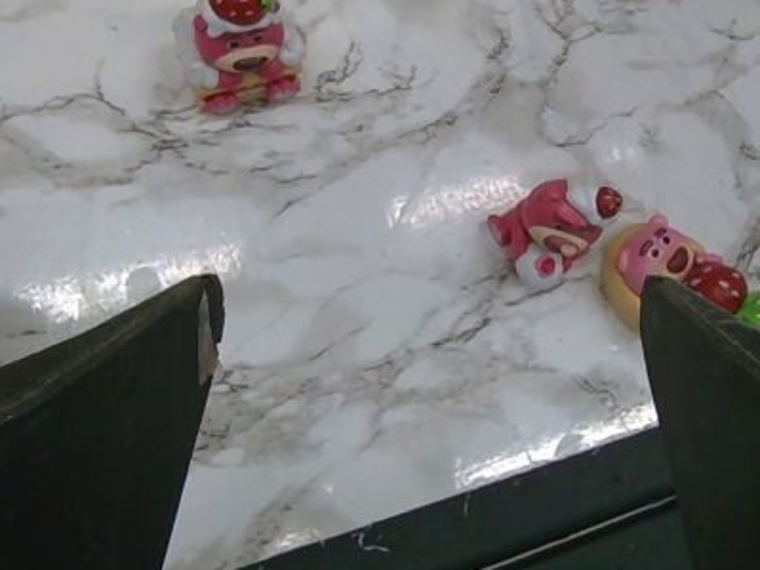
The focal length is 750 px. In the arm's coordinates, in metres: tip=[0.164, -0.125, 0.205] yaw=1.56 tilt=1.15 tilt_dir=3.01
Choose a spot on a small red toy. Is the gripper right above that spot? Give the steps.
Small red toy: at (555, 225)
Where the gripper would land: (328, 351)
Error right in the picture ≈ 0.089 m
Error up in the picture ≈ 0.052 m
Picture right, in the arm's axes = (cos(yaw), sin(yaw)) = (cos(1.56), sin(1.56)) = (0.011, 1.000)
Picture up, in the arm's axes = (-sin(yaw), cos(yaw)) = (-1.000, 0.011)
Move = error right * picture right + error up * picture up = 0.089 * (0.011, 1.000) + 0.052 * (-1.000, 0.011) = (-0.051, 0.090) m
New position = tip + move = (0.164, -0.125) + (-0.051, 0.090) = (0.113, -0.035) m
Length of the move = sqrt((-0.051)^2 + 0.090^2) = 0.103 m
Lined up (within 0.02 m)? 0.103 >= 0.02, so no
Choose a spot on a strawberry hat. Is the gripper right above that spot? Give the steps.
Strawberry hat: at (240, 2)
Where the gripper would land: (328, 351)
Error right in the picture ≈ -0.046 m
Error up in the picture ≈ 0.127 m
Picture right, in the arm's axes = (cos(yaw), sin(yaw)) = (cos(1.56), sin(1.56)) = (0.011, 1.000)
Picture up, in the arm's axes = (-sin(yaw), cos(yaw)) = (-1.000, 0.011)
Move = error right * picture right + error up * picture up = -0.046 * (0.011, 1.000) + 0.127 * (-1.000, 0.011) = (-0.128, -0.045) m
New position = tip + move = (0.164, -0.125) + (-0.128, -0.045) = (0.036, -0.170) m
Length of the move = sqrt((-0.128)^2 + (-0.045)^2) = 0.136 m
Lined up (within 0.02 m)? 0.136 >= 0.02, so no
